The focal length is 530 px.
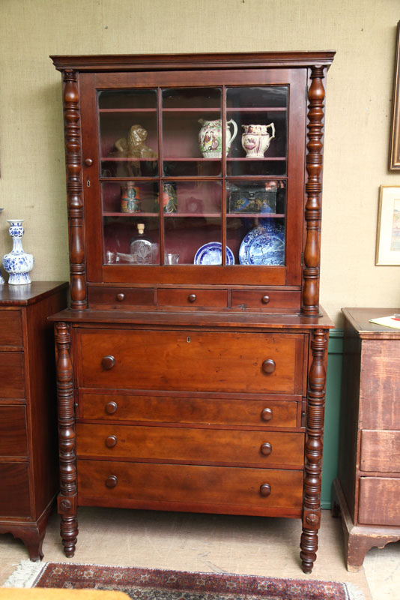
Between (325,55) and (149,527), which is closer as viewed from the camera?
(325,55)

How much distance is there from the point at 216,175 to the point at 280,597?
174cm

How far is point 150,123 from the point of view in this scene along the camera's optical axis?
7.45 ft

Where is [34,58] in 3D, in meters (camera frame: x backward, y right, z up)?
(-2.60, -0.82, 1.19)

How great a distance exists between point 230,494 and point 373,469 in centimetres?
61

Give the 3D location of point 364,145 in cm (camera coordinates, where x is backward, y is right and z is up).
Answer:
(-251, 78, 73)

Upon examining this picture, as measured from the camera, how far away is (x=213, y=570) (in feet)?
7.33

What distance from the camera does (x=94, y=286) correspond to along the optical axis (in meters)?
2.36

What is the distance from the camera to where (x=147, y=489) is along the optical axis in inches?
91.0

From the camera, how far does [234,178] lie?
2242 mm

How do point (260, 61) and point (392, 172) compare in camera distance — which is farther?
point (392, 172)

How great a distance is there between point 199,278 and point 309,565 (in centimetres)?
130

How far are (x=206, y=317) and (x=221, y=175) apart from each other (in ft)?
2.01

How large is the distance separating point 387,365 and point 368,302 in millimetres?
548

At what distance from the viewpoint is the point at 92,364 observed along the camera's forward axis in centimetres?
227

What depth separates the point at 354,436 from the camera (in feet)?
7.45

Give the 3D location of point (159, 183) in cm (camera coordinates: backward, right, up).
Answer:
(-229, -17, 50)

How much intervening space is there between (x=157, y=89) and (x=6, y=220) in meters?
1.08

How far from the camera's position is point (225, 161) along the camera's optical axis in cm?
224

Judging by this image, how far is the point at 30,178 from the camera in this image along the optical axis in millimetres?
2684
